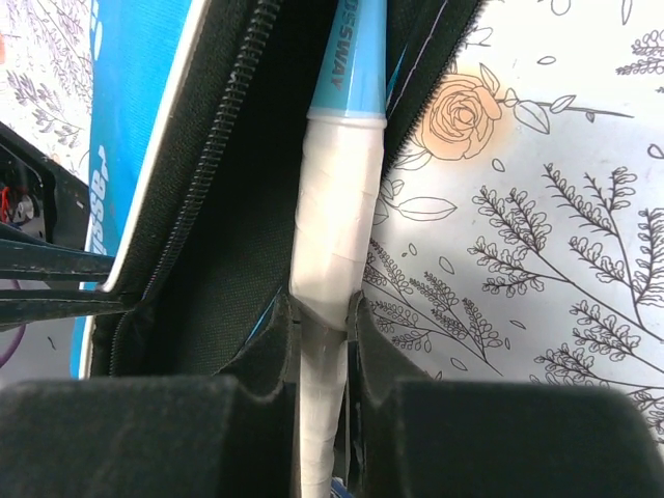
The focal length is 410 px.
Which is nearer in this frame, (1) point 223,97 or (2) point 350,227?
(1) point 223,97

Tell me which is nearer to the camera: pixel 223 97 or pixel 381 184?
pixel 223 97

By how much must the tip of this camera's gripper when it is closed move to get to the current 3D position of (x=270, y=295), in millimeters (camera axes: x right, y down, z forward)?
(-25, -1, 26)

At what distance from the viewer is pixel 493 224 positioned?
0.127m

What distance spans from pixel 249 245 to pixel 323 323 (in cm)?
5.4

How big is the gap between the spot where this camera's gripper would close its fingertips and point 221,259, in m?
0.059

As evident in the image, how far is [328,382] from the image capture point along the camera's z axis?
148 mm

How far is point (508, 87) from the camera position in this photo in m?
0.115

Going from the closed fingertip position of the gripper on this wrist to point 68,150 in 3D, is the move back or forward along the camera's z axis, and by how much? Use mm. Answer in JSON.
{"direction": "forward", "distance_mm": 128}

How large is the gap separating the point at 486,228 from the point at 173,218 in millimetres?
92

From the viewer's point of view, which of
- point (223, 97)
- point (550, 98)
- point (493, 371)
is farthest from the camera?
point (493, 371)

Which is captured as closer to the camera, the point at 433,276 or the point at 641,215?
the point at 641,215

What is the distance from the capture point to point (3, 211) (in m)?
0.358

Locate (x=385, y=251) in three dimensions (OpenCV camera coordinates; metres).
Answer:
(0.020, -0.001, 0.152)

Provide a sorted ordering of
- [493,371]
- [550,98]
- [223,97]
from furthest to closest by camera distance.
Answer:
[493,371] → [550,98] → [223,97]

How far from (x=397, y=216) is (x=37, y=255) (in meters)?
0.107

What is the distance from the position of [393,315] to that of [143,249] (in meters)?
0.094

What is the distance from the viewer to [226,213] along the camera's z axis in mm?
168

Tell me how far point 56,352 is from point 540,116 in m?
0.460

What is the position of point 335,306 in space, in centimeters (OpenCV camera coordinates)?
(0.1, 1.8, 13.6)

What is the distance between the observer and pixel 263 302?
177 mm

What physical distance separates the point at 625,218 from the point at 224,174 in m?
0.133

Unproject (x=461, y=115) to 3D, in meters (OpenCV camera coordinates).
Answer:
(0.040, -0.042, 0.125)

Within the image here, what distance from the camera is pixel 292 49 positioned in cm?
13.1

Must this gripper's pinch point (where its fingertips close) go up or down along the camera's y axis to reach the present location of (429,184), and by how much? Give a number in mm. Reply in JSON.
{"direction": "up", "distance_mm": 42}

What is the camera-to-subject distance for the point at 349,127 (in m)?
0.118

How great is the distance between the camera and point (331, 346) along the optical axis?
14.2 centimetres
